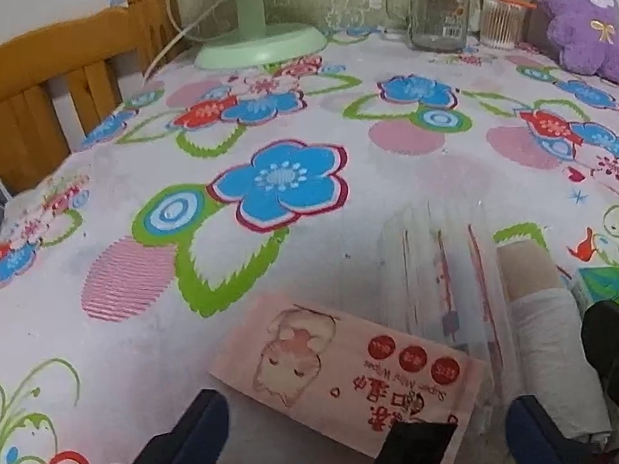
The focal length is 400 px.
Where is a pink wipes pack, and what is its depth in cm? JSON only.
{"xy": [409, 373], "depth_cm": 12.3}
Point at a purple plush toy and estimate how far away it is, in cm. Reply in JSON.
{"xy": [580, 7], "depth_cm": 38.1}
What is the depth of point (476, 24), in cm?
48.7
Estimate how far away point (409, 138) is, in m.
0.258
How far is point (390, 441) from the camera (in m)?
0.114
